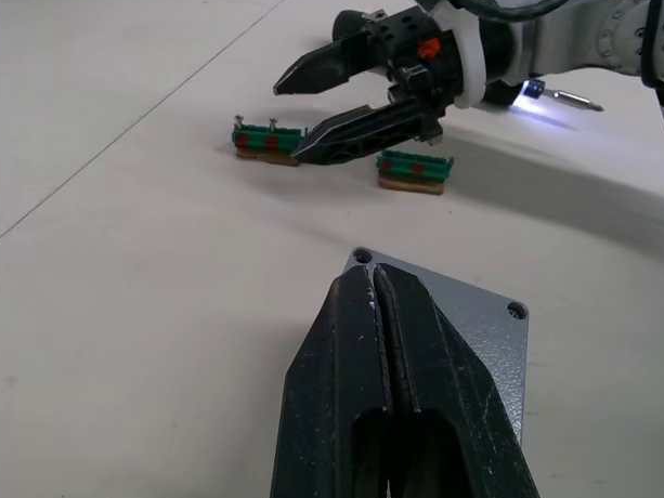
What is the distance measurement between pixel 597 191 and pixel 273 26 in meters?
0.344

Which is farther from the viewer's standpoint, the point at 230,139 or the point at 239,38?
the point at 239,38

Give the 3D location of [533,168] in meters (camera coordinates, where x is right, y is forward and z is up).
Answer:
(0.153, 0.322, 0.061)

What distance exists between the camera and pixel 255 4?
475 mm

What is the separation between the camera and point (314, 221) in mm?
262

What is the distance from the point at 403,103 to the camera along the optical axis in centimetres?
23.5

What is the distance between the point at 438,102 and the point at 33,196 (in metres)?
0.248

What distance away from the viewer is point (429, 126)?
0.244m

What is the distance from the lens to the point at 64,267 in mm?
224

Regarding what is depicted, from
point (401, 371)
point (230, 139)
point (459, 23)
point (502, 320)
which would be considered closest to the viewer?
point (401, 371)

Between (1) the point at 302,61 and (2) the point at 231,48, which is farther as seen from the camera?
(2) the point at 231,48

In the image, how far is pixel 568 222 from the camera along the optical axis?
0.285 metres

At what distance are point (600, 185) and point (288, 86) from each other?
241mm

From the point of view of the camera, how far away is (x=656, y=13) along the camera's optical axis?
0.734 feet

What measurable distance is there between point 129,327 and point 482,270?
0.633ft

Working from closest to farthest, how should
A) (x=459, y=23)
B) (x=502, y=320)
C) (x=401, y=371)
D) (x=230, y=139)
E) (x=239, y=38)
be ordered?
(x=401, y=371) < (x=502, y=320) < (x=459, y=23) < (x=230, y=139) < (x=239, y=38)

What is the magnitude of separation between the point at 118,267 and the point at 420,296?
0.651 feet

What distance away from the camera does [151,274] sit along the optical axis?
22.5 centimetres

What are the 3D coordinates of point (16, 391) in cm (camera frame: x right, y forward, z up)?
(-13.5, 18.1, -6.1)

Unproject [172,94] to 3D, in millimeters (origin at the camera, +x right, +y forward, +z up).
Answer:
(-128, 340, 124)

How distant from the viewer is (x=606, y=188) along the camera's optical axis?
314mm

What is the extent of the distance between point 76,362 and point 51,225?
0.308ft

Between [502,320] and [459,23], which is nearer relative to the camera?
[502,320]
